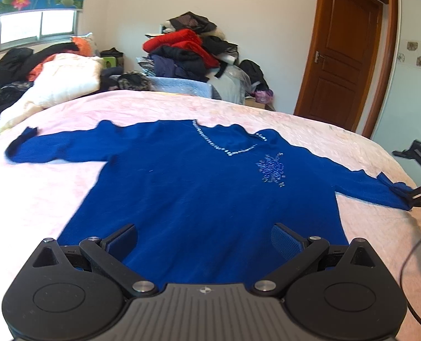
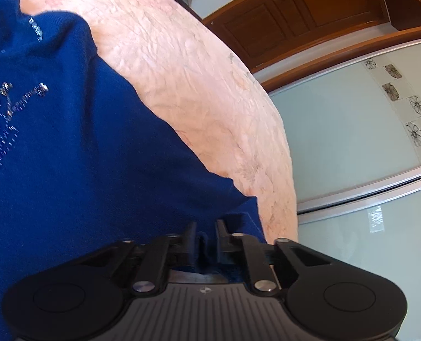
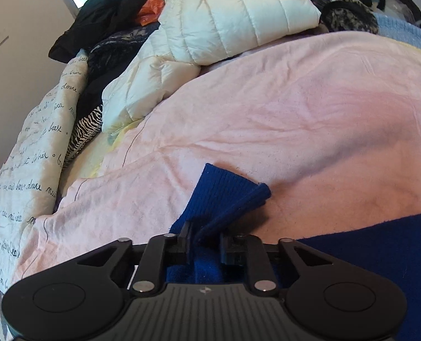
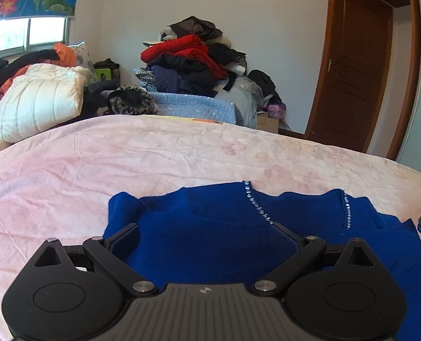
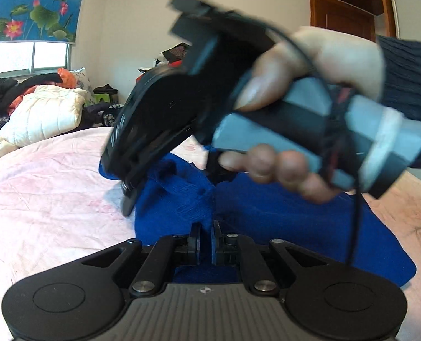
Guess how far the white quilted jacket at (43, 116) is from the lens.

20.3 inches.

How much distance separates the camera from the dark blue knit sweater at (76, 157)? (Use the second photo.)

5.5 inches.

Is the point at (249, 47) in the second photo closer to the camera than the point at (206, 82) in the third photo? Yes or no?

No.

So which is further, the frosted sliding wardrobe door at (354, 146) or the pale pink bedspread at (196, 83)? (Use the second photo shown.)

The frosted sliding wardrobe door.

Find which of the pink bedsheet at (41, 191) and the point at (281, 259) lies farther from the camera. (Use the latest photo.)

The pink bedsheet at (41, 191).

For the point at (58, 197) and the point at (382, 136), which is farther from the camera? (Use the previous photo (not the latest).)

The point at (382, 136).

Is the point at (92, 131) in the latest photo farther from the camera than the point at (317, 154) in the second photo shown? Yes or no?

No.

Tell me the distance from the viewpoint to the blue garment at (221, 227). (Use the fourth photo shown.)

8.9 inches.

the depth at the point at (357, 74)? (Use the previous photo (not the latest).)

68.9 inches.

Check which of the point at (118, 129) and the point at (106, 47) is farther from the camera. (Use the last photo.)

The point at (106, 47).

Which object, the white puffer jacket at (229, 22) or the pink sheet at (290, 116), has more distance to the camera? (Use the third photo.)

The white puffer jacket.

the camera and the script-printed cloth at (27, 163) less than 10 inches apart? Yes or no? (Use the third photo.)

No.

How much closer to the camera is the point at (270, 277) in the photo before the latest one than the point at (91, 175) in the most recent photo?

11.1 inches.

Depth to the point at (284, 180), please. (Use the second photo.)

20.3 inches.

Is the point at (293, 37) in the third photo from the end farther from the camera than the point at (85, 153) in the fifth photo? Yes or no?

No.

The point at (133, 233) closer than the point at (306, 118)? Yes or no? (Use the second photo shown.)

Yes.

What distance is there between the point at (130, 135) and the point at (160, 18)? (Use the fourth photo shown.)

89.1 inches.

